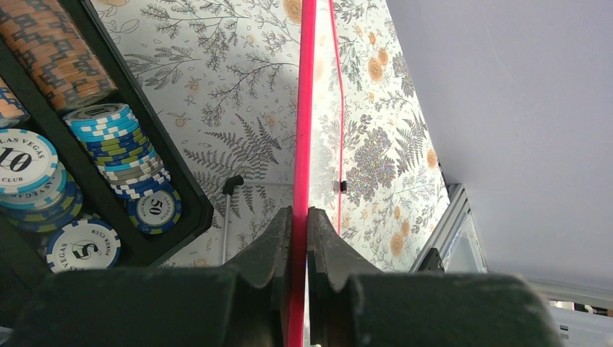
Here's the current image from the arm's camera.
How far is it from the surface at (x=19, y=262) over to the surface at (x=529, y=132), in mm? No need to be exact. Digits only.
756
How far is it from the surface at (x=432, y=90) over to the surface at (x=23, y=175), in mm? No need to be exact. Digits only.
686
How far is it from the surface at (x=83, y=118) over to the surface at (x=266, y=244), in mm? No need to be exact. Digits only.
178
Let me know the depth of the surface at (x=23, y=175). (Unit: mm) No need to be exact. Digits only.
177
How far off is the surface at (x=350, y=218) from whoever took this picture, in mm? No need to be exact. Digits only.
460
